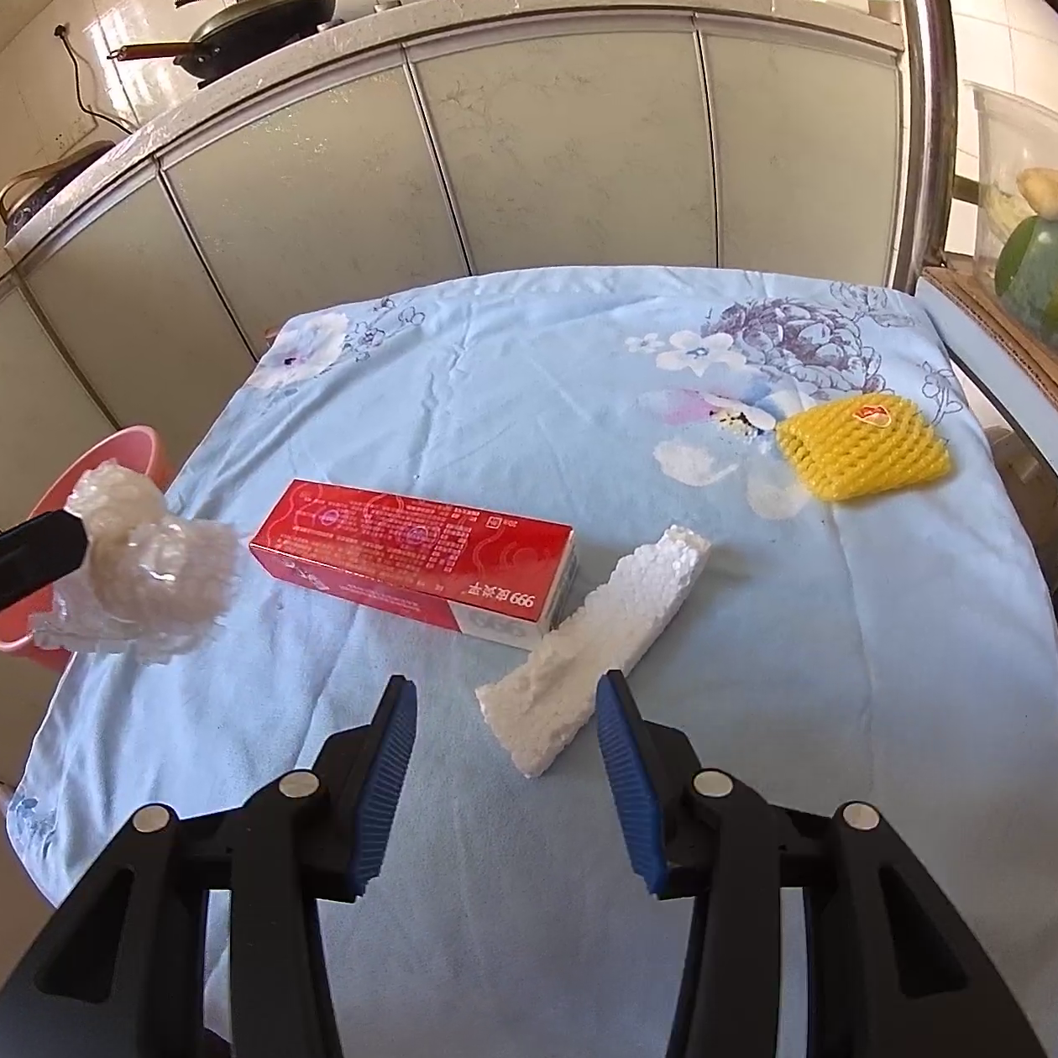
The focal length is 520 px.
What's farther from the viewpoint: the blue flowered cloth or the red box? The red box.
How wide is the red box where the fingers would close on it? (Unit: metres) Around 0.046m.
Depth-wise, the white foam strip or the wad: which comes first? The wad.
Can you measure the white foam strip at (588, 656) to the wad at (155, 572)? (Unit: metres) Around 0.130m.
